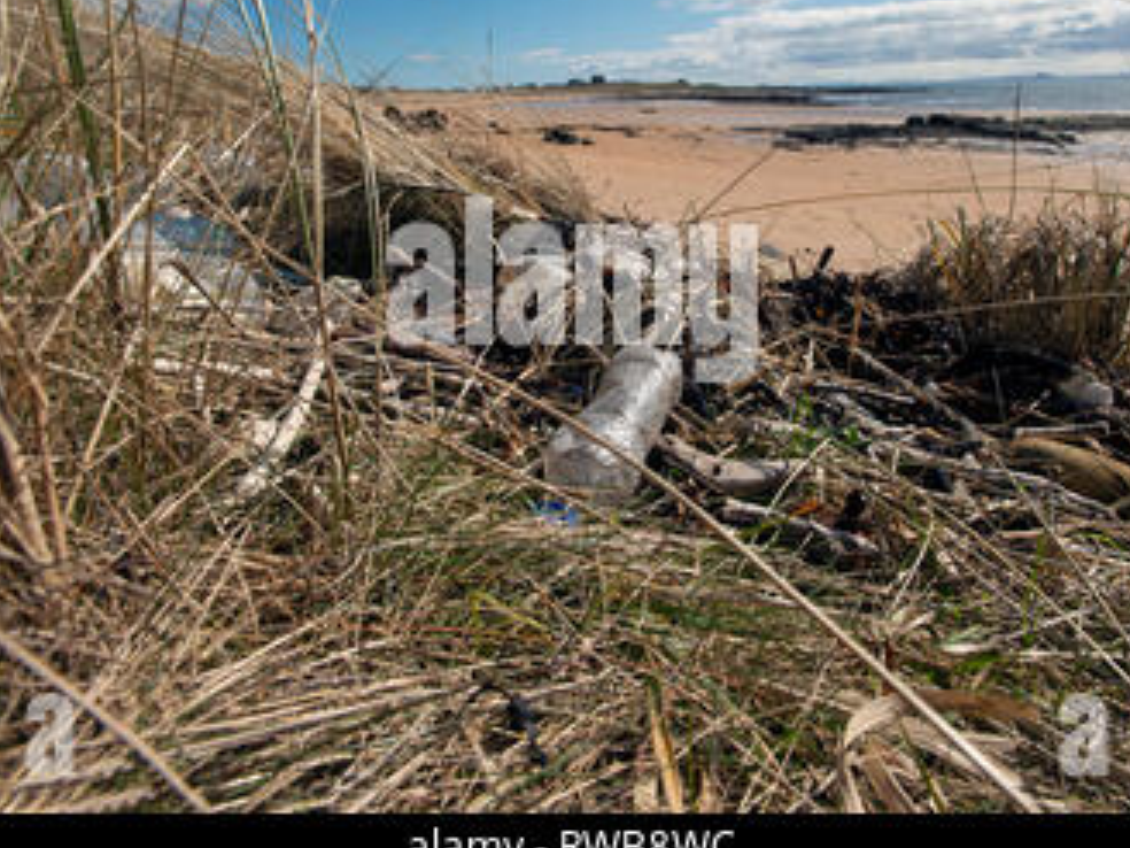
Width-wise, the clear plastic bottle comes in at 82 millimeters.
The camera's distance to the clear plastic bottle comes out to 1115 millimeters.
